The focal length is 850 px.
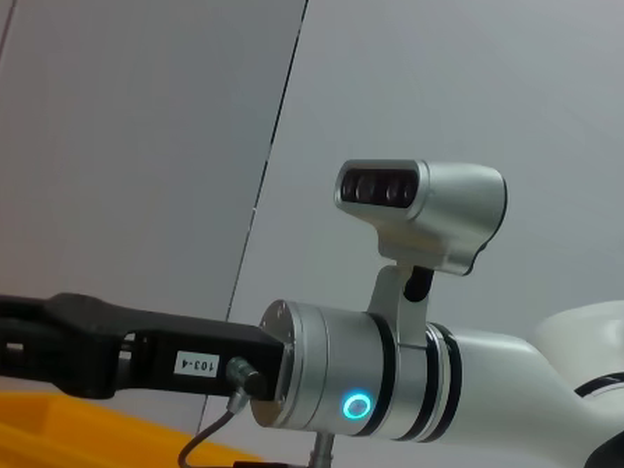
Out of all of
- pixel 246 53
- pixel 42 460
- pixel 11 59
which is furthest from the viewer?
pixel 246 53

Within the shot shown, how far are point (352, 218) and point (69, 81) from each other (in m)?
0.355

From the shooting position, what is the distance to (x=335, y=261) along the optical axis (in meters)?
0.895

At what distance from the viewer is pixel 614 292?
80.4 cm

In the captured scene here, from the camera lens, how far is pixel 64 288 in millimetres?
671

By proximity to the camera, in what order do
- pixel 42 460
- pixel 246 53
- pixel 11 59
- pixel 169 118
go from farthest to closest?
pixel 246 53 → pixel 169 118 → pixel 11 59 → pixel 42 460

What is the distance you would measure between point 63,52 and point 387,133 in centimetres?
37.8

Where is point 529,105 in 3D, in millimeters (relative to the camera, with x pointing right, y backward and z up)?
(219, -857, 130)

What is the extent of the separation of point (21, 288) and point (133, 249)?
131 mm

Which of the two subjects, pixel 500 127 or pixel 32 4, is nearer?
pixel 32 4

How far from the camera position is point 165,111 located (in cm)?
75.1

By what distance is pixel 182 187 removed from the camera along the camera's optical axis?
796 millimetres

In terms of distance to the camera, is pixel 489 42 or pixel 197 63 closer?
pixel 197 63

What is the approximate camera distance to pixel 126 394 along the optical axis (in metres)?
0.778

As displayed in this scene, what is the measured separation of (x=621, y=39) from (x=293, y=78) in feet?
1.124

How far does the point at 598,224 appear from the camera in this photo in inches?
32.19

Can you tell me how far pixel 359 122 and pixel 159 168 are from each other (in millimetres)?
250

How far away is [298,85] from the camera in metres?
0.944

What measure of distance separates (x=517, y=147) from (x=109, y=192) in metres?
0.405

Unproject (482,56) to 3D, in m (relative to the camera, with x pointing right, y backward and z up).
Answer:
(0.176, -0.882, 0.184)

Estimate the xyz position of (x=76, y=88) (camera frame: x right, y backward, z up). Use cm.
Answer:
(-17.5, -64.3, 10.8)

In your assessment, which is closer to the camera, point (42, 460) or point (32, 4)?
point (42, 460)

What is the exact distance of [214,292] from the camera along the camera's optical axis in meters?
0.888
